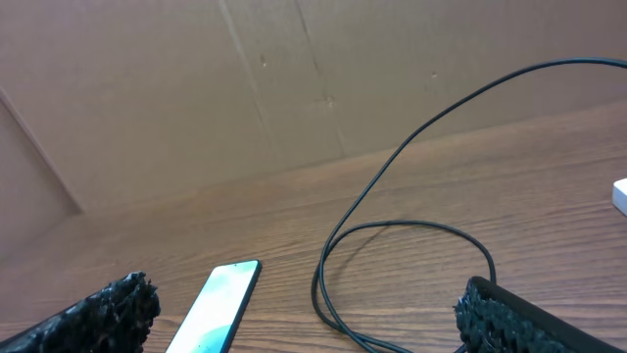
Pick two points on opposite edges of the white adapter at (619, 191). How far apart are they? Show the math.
True size ≈ 2.8 cm
Edges: (619, 180), (619, 209)
Apparent size = 209 − 180 = 29 px
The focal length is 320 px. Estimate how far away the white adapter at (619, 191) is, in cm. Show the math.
Depth = focal length × true size ÷ apparent size = 320 × 2.8 ÷ 29 = 30.9 cm
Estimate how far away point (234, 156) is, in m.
0.722
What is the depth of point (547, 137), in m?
0.465
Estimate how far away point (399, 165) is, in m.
0.542
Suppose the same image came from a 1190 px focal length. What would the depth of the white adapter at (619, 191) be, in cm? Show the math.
Depth = focal length × true size ÷ apparent size = 1190 × 2.8 ÷ 29 = 114.9 cm
